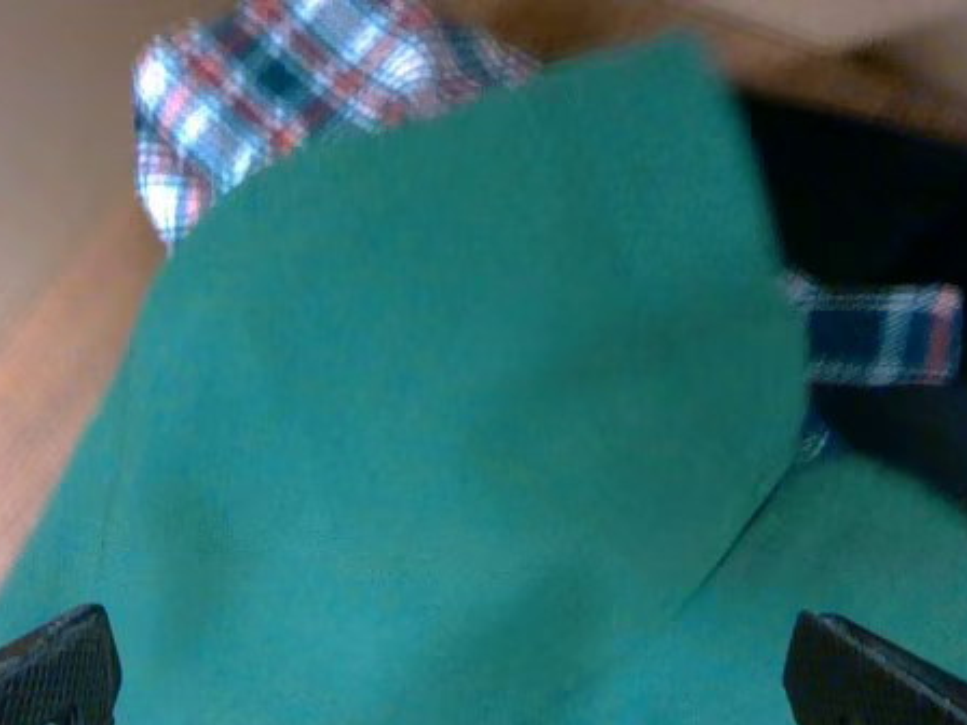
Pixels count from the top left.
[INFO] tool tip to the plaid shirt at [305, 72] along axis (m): 0.246
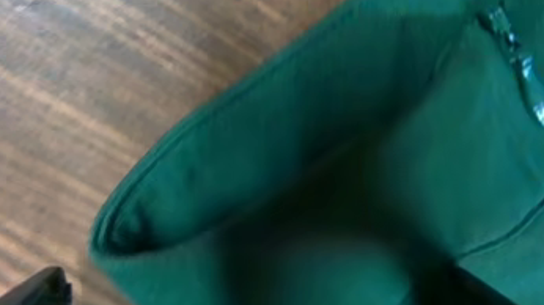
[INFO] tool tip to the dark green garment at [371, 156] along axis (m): 0.012
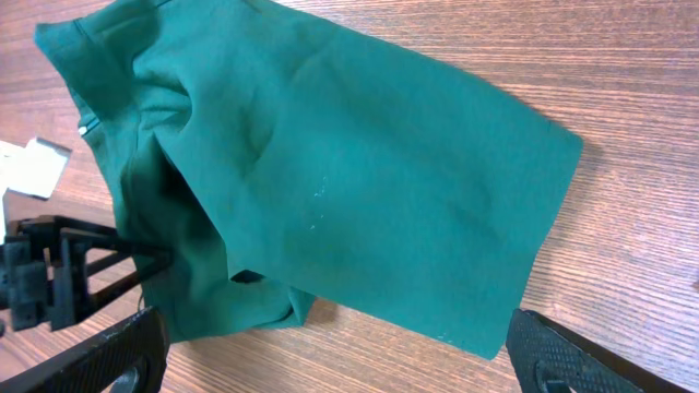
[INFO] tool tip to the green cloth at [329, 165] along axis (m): 0.169
